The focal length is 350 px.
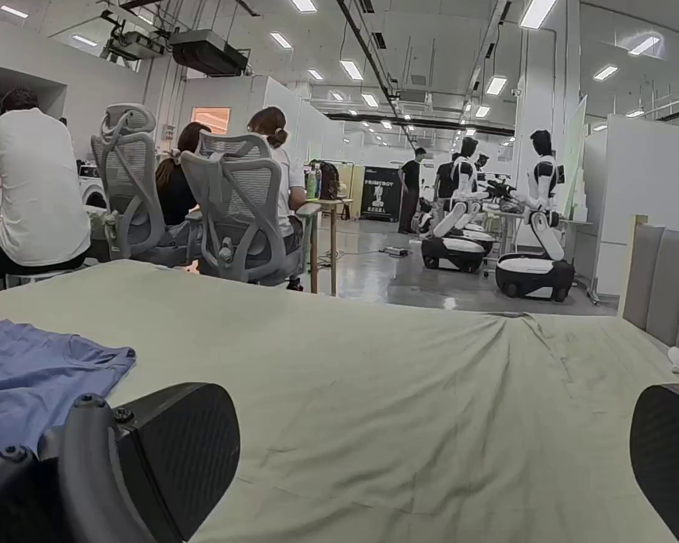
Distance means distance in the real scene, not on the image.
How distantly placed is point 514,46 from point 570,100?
1837mm

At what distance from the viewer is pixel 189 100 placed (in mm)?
7184

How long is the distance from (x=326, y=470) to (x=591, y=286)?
3190 mm

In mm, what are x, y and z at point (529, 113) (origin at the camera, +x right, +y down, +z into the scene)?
(3192, -2713, 4989)

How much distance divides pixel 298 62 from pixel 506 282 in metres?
7.186

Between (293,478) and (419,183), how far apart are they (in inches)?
259.72

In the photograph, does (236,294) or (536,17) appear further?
(536,17)

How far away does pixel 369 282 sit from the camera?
341.7cm

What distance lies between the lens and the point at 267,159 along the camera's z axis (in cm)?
139.0

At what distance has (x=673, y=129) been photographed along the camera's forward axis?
1956 millimetres

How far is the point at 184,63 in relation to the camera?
20.300 feet

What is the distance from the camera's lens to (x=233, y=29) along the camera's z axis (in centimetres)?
640.0

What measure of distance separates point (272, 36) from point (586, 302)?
8126 mm

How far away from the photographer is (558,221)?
271.3 centimetres

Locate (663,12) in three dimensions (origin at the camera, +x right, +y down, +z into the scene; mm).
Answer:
(5570, -4633, 3125)

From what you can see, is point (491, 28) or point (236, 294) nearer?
point (236, 294)

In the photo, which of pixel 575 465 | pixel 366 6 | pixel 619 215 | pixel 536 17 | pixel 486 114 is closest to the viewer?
pixel 575 465

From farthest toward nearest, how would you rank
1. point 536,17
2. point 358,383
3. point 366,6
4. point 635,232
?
1. point 366,6
2. point 536,17
3. point 635,232
4. point 358,383

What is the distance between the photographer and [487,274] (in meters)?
3.637

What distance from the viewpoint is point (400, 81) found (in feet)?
25.542

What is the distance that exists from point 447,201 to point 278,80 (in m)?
5.708

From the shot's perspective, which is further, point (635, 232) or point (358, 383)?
point (635, 232)

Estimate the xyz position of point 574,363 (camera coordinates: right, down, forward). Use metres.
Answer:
(0.537, 0.244, 0.698)
